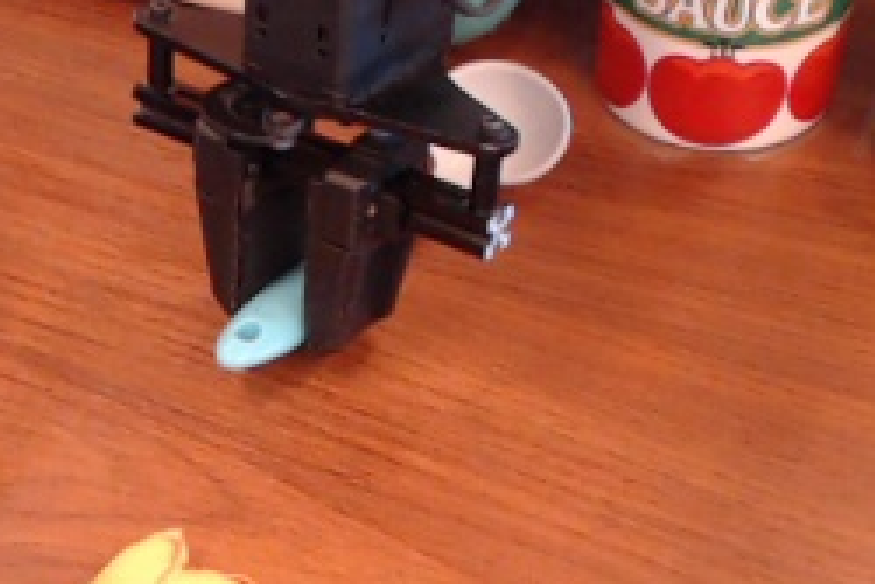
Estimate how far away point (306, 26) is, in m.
0.460
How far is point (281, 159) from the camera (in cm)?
49.2
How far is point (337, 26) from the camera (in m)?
0.455
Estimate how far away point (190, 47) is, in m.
0.487
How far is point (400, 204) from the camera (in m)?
0.477
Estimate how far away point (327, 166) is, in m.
0.485
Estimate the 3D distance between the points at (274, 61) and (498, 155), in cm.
5.5
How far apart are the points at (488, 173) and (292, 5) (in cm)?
5.6
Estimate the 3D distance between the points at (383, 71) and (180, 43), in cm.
4.9
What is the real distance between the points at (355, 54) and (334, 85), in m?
0.008
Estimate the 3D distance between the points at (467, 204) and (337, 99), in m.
0.036
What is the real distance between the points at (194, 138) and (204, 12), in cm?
2.9
